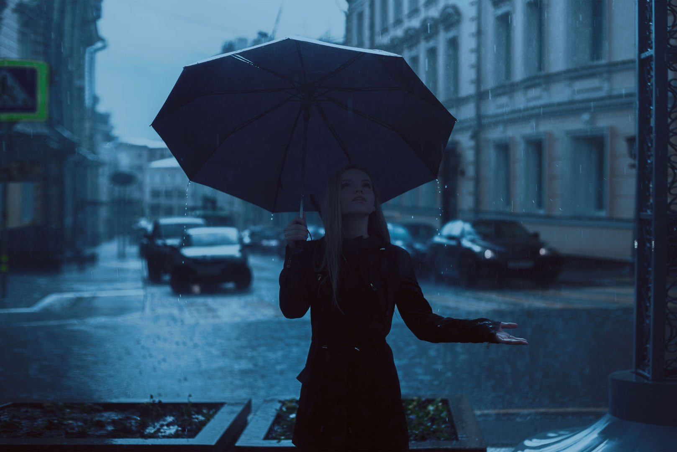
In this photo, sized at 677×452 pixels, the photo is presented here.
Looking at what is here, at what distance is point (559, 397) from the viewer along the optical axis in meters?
5.91

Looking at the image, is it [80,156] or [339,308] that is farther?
[80,156]

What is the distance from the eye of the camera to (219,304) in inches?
496

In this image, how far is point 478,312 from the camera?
11016 mm

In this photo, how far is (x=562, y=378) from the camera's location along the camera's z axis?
662cm

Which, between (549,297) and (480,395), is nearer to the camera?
(480,395)

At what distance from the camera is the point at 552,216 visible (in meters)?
19.9

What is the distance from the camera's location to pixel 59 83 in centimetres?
2583

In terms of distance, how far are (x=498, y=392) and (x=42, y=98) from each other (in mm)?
7014

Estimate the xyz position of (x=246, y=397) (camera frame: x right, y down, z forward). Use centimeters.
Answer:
(-73, 137, 596)

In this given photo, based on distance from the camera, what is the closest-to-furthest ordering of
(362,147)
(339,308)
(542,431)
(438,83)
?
(339,308) < (362,147) < (542,431) < (438,83)

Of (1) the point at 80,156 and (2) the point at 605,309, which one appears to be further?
(1) the point at 80,156

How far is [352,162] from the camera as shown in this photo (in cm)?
304

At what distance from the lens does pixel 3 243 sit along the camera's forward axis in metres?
12.6

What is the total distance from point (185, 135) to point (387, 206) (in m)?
23.4

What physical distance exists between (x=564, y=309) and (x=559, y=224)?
8670 millimetres

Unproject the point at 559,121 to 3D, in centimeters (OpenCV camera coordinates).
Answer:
(594, -282, 2003)

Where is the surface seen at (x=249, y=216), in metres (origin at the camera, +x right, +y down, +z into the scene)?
(-4.02, -0.44, 33.50)

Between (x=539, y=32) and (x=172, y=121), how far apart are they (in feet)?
62.3

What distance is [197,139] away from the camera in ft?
9.78

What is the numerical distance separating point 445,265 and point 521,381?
400 inches

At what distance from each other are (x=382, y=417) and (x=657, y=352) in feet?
5.89

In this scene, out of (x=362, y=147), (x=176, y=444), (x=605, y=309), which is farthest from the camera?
(x=605, y=309)
